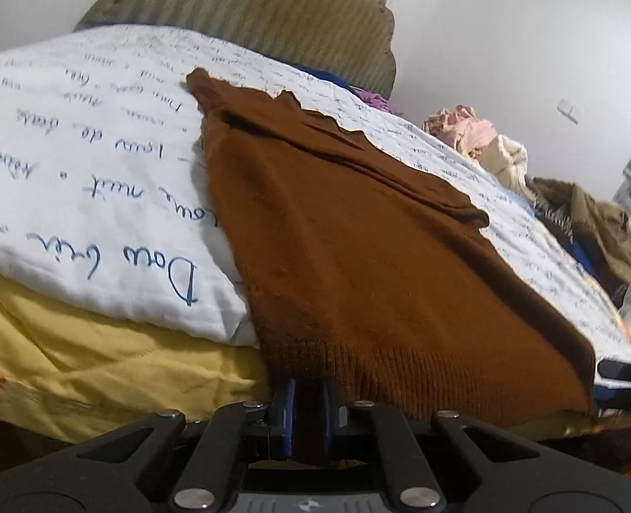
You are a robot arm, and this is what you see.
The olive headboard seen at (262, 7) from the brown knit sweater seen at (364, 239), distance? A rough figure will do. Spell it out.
one hundred forty-eight centimetres
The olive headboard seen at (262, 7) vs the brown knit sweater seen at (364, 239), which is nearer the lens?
the brown knit sweater
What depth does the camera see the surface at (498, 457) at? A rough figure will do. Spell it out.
seven centimetres
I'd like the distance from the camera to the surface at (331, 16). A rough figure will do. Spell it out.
one hundred sixty-two centimetres
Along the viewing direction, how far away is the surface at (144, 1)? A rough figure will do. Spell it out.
ninety-seven centimetres
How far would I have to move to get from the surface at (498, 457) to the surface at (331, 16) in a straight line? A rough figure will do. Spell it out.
one hundred ninety-eight centimetres
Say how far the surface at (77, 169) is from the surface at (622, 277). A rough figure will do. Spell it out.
one hundred sixty centimetres
